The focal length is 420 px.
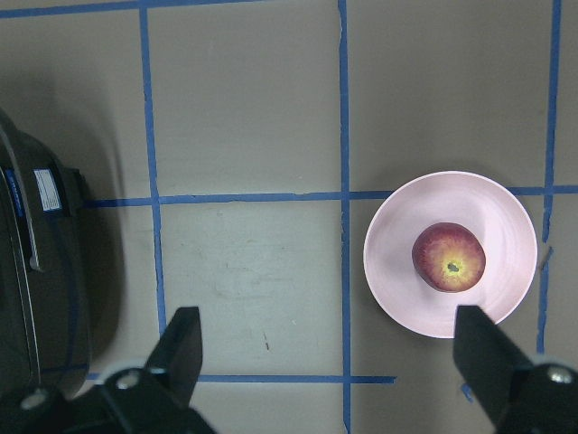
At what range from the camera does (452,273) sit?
1.454 feet

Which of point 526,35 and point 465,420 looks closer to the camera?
point 526,35

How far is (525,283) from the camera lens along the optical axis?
1.598 ft

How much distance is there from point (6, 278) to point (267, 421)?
1.164 feet

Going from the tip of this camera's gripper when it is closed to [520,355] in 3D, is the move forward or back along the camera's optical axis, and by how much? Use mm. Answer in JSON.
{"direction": "back", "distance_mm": 48}

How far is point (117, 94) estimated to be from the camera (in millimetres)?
514

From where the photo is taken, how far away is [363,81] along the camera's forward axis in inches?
19.44

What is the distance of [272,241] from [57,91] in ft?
1.056

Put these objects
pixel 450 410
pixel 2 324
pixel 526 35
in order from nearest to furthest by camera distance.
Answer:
pixel 2 324
pixel 526 35
pixel 450 410

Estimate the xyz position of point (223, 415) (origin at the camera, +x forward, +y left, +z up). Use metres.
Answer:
(0.560, 0.097, -0.265)

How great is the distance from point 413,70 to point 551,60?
0.508 feet

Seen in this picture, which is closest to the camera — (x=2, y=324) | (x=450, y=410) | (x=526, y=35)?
(x=2, y=324)

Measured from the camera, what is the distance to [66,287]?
463 mm

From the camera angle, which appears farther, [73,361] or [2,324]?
[73,361]

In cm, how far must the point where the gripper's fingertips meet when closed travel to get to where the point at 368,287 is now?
37.8

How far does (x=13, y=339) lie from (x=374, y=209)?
0.406 meters

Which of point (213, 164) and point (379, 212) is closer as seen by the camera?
point (379, 212)

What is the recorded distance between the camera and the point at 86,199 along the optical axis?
0.533 meters

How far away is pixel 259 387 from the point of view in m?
0.552

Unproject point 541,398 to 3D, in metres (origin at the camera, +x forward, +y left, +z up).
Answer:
(0.091, -0.053, -0.040)

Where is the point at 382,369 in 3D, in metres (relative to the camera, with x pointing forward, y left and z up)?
(0.538, -0.109, -0.196)

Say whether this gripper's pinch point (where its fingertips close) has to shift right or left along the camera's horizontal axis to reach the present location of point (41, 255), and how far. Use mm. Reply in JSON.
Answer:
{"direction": "left", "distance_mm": 262}

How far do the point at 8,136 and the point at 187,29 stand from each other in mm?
229

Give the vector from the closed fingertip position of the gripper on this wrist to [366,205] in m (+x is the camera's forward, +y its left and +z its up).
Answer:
(0.353, -0.073, 0.050)

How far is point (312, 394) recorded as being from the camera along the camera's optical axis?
21.58 inches

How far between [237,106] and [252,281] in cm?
21.7

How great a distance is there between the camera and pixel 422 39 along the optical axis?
0.484m
